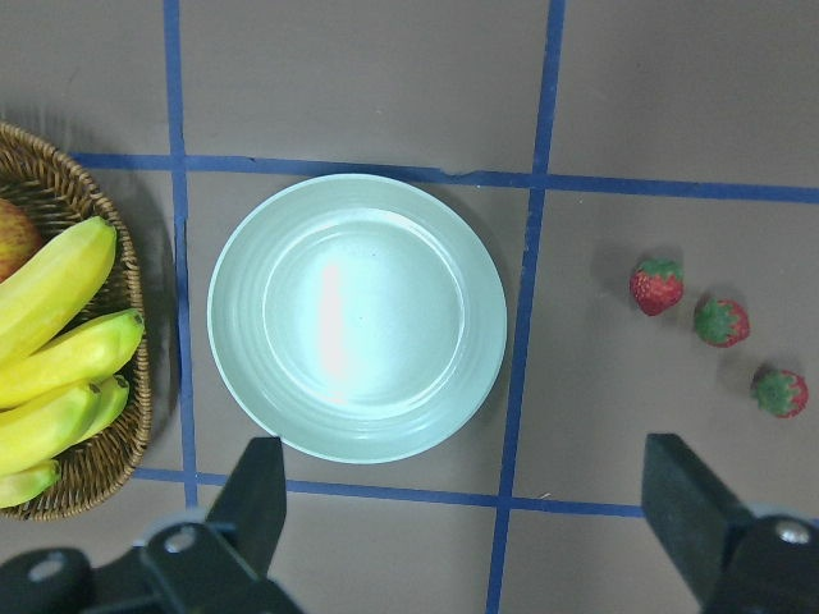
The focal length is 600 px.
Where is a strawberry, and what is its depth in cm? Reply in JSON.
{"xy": [655, 284], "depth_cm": 37.4}
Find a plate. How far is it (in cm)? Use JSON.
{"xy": [356, 306], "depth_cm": 40.9}
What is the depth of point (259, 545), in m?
0.12
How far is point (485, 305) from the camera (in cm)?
39.3
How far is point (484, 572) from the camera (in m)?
0.46
